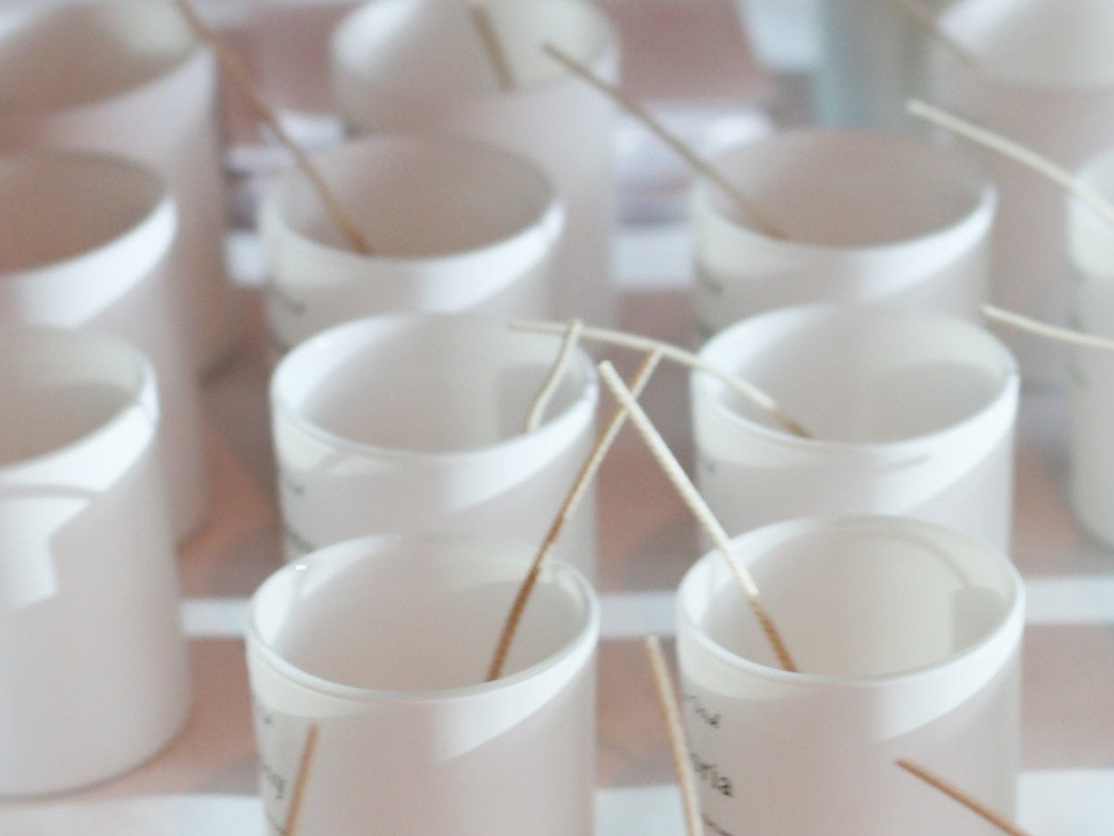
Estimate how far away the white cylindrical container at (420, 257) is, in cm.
170.7
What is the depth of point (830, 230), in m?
1.708
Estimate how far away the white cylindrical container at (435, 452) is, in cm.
161.5
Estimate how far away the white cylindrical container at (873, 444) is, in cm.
162.2
